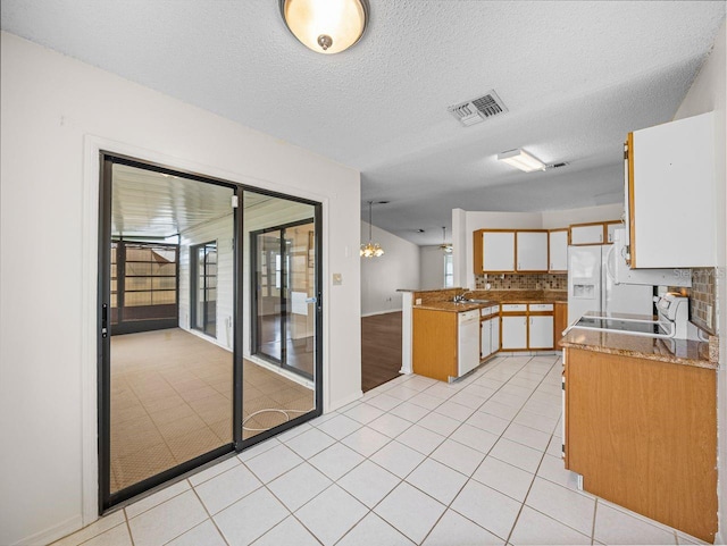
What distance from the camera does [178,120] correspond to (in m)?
1.98

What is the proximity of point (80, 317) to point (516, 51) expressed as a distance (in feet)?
8.98

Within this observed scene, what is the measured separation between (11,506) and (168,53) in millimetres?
2366

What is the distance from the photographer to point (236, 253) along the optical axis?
2320 millimetres

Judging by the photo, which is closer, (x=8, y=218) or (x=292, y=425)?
(x=8, y=218)

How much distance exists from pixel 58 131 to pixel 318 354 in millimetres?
2348

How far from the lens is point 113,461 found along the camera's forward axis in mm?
2100

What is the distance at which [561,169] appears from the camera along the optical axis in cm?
354

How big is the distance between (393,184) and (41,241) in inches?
137

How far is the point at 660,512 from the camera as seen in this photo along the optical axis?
1.58 meters

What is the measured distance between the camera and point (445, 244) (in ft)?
32.3

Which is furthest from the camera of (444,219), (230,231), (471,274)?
(444,219)

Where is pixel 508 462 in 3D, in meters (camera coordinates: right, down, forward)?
(1.03, 1.35, 2.10)

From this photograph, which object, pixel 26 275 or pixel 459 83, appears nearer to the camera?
pixel 26 275

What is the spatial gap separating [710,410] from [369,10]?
253 cm

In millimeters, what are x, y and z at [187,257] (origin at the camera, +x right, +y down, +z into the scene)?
(-2515, -228, 4227)

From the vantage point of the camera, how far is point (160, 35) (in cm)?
145

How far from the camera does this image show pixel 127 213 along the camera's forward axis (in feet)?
13.1

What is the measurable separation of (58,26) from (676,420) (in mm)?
3637

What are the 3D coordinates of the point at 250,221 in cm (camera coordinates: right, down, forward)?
(-155, -70, 405)

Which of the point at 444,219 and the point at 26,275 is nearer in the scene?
the point at 26,275

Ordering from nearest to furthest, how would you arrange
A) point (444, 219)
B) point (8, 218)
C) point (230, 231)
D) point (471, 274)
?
1. point (8, 218)
2. point (230, 231)
3. point (471, 274)
4. point (444, 219)

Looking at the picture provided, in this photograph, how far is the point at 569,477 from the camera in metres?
1.93
